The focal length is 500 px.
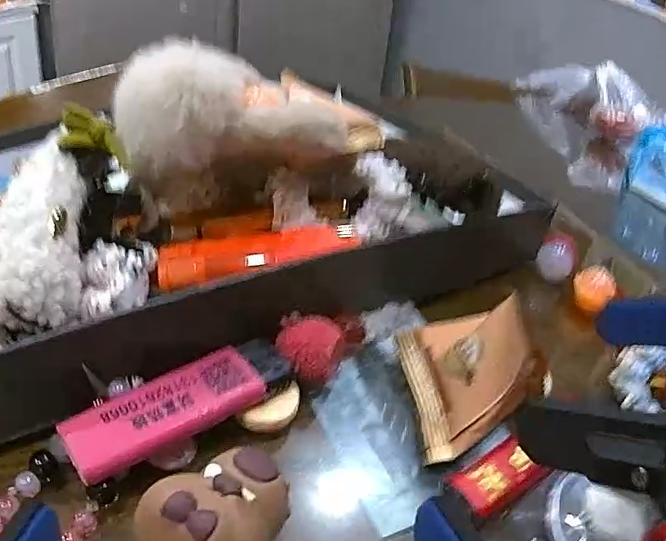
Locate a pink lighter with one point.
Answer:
[163,414]

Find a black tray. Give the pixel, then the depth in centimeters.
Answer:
(170, 341), 15.6 centimeters

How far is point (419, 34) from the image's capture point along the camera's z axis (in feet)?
4.338

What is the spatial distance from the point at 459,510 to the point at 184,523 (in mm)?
63

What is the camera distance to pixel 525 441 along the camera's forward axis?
124 mm

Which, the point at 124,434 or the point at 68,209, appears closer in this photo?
the point at 124,434

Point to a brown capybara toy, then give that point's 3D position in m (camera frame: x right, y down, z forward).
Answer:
(216, 516), at (-0.025, 0.055, 0.102)

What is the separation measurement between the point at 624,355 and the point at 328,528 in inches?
6.54

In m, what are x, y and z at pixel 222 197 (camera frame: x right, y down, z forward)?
(-0.048, -0.034, 0.220)

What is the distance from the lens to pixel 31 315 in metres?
0.132

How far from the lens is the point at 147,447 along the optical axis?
0.131 meters

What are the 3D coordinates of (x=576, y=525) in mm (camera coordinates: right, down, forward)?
(90, 82, 144)

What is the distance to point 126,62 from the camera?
1.059 meters

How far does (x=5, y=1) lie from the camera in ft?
3.851

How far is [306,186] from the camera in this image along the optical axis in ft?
0.729

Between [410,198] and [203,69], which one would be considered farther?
[410,198]

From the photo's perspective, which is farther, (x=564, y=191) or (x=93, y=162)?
(x=564, y=191)

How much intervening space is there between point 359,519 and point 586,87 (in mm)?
809

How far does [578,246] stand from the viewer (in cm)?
33.2

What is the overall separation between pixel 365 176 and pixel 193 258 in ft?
0.293
